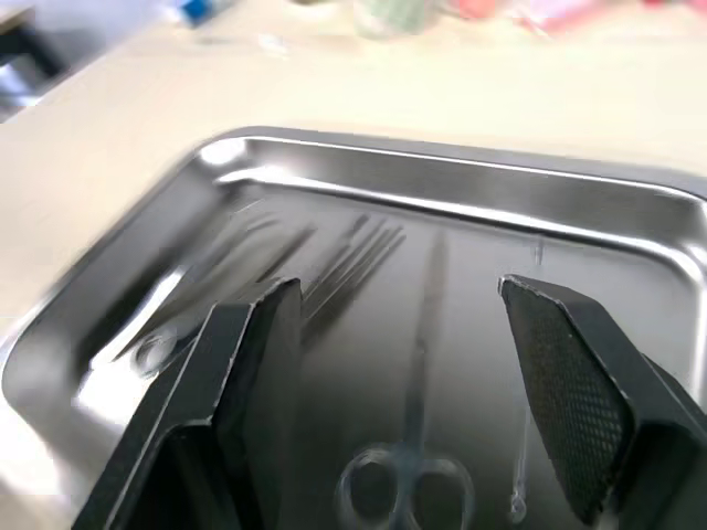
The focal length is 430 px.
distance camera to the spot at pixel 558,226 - 182mm
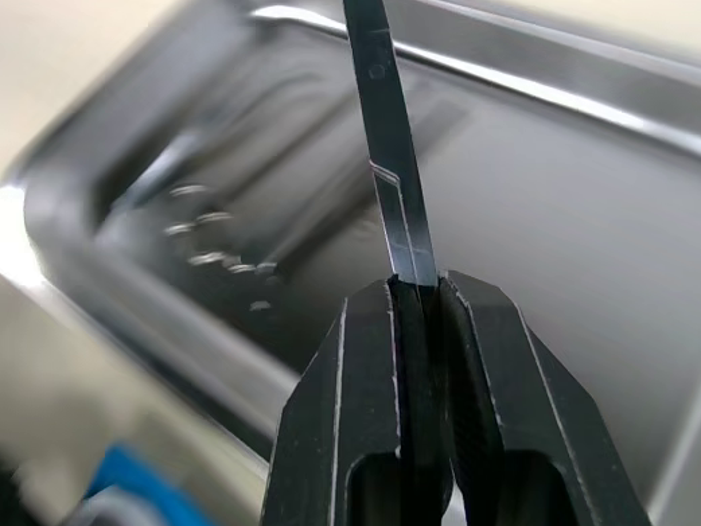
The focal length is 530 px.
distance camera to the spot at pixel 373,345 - 71mm
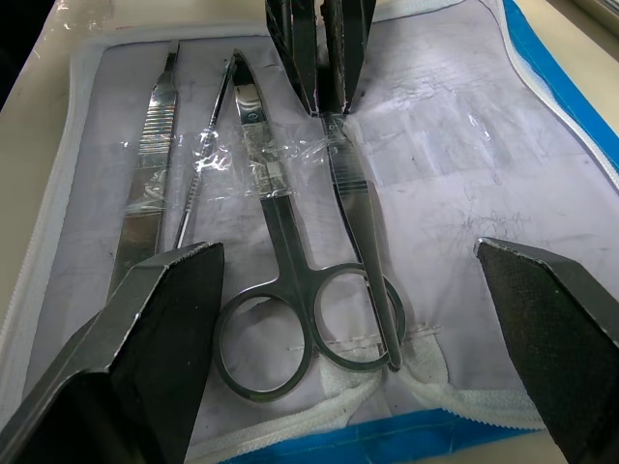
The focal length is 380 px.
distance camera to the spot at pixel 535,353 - 79mm
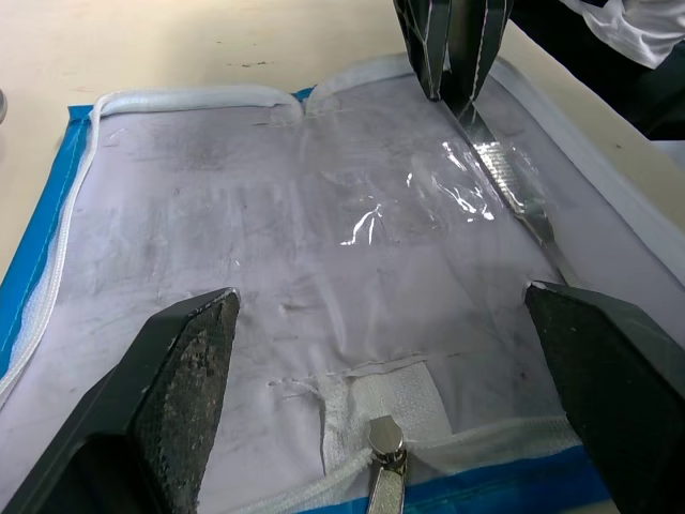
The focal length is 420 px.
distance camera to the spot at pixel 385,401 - 90mm
